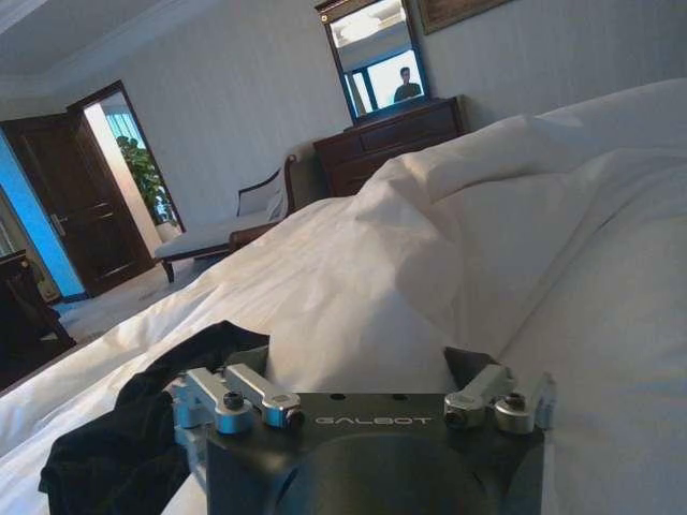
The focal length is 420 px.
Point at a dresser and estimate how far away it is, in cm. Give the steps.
Position in the image: (351, 155)
Edge pixels: (324, 172), (460, 119)
Span in the image = sqrt((460 - 324)**2 + (172 - 119)**2) = 146 px
Physical span ~ 111.8 cm
Depth = focal length * physical span / span in the image = 420 * 111.8 / 146 = 321.6 cm
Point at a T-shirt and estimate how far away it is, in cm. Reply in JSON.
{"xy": [409, 90], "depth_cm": 339.9}
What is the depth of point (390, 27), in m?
3.264
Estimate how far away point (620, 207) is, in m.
0.507
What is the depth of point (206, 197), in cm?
453.4
